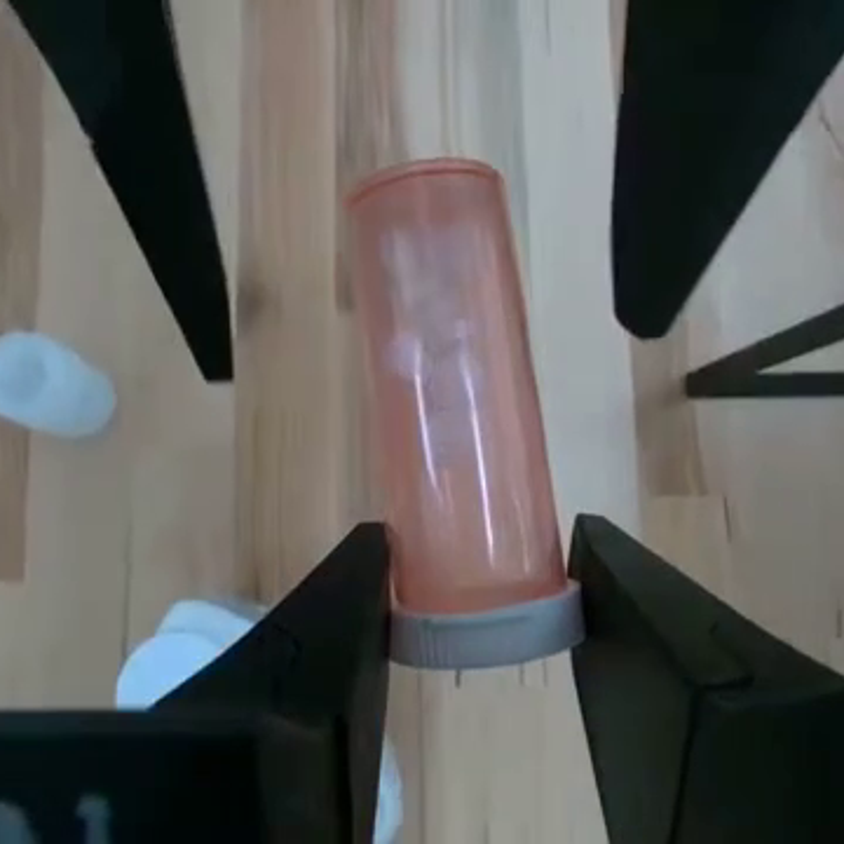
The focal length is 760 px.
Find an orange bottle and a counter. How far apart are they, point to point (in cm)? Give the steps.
Orange bottle: at (446, 385), depth ≈ 9.6 cm
Counter: at (287, 280), depth ≈ 34.0 cm
Gap in the image plane ≈ 8.1 cm
Depth gap = 34.0 - 9.6 = 24.4 cm
Distance = √(gap in the image plane² + depth gap²) = √(8.1² + 24.4²) = 25.7 cm
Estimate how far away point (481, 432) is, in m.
0.095
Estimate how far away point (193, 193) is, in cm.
8.5
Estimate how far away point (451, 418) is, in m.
0.095
